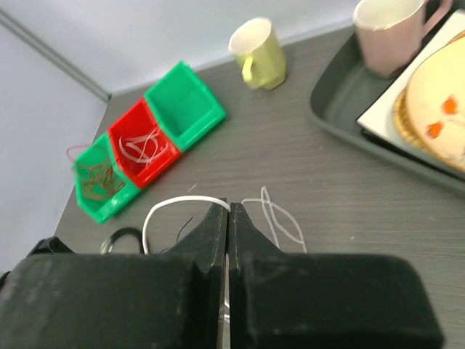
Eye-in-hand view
Is the yellow-green mug at [256, 49] more than 55 millimetres in width? yes
How far does the yellow-green mug at [256, 49] extend at its longest (mm)? No need to be exact. Just the number. 126
